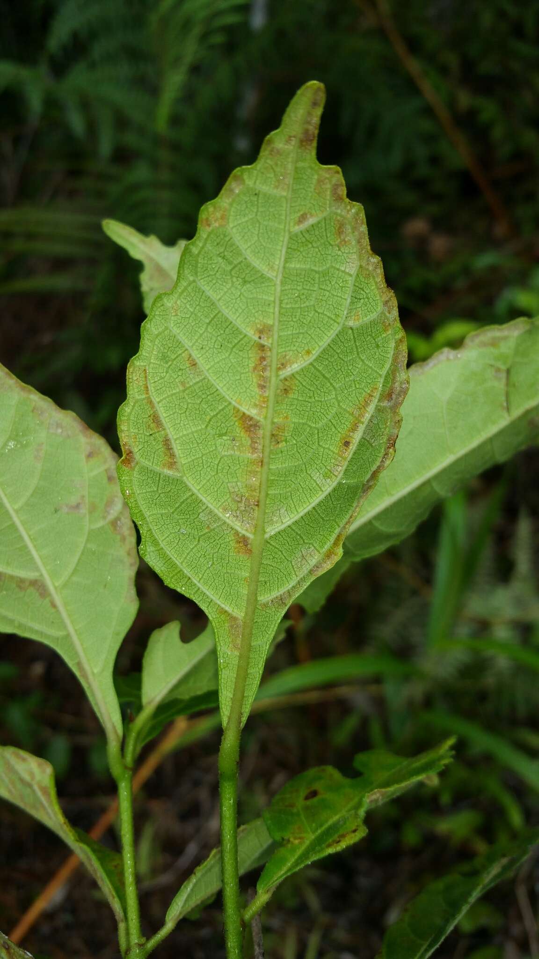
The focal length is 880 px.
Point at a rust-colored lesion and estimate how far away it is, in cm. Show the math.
Location: (160, 429)
Edges: (144, 367), (171, 472)
Size in the image = √((171 - 144)² + (472 - 367)²) = 108 px
Real size ≈ 2.0 cm
Depth = focal length × real size / size in the image = 880 × 2.0 / 108 = 16.3 cm
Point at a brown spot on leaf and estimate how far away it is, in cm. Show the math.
Location: (262, 369)
Edges: (259, 341), (263, 406)
Size in the image = √((263 - 259)² + (406 - 341)²) = 65 px
Real size ≈ 1.2 cm
Depth = focal length × real size / size in the image = 880 × 1.2 / 65 = 16.2 cm
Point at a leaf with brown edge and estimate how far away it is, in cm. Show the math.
Location: (263, 394)
Edges: (224, 720), (316, 83)
Size in the image = √((316 - 224)² + (720 - 83)²) = 644 px
Real size ≈ 11.8 cm
Depth = focal length × real size / size in the image = 880 × 11.8 / 644 = 16.1 cm
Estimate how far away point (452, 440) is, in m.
0.19
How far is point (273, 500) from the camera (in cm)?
16.7
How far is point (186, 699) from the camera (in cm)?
19.9
